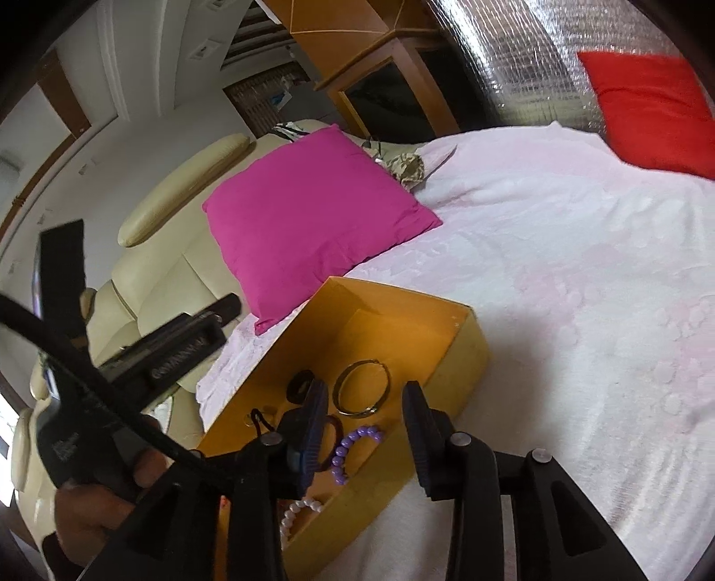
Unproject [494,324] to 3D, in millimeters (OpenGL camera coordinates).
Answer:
(124, -8, -235)

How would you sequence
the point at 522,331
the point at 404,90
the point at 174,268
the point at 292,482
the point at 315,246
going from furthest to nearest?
the point at 404,90, the point at 174,268, the point at 315,246, the point at 522,331, the point at 292,482

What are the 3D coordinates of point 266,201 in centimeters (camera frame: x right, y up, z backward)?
(-17.7, 21.1, -46.0)

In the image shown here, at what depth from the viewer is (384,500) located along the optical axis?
0.163m

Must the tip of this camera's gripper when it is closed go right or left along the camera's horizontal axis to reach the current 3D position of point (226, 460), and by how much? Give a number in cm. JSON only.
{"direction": "left", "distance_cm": 4.5}

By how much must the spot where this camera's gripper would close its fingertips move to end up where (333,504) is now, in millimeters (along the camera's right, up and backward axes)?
(-18, -75, -5)

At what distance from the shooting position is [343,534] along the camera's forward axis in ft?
0.488

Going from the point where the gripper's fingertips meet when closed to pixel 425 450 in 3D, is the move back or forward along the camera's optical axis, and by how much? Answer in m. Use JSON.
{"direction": "back", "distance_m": 0.052}

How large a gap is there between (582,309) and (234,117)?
15.769 ft

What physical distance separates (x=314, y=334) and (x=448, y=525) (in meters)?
0.249

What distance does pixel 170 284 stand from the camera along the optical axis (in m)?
0.539

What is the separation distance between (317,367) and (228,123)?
4592 mm

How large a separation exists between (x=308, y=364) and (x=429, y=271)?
0.194 m

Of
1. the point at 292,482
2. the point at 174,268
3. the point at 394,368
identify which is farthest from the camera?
the point at 174,268

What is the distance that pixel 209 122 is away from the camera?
2.946m

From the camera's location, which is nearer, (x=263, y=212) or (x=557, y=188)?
(x=557, y=188)

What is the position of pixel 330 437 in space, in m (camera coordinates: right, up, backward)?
(-0.028, -0.113, -0.236)

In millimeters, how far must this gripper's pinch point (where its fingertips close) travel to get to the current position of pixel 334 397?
141

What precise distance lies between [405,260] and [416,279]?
2.57 inches

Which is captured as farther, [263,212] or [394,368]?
[263,212]

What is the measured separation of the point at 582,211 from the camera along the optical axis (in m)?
0.271

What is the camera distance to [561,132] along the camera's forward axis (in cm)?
33.3

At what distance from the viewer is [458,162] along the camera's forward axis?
464 millimetres

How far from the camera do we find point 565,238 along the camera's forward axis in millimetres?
255

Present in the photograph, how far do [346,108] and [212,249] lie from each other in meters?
0.716

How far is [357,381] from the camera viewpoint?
0.877 feet
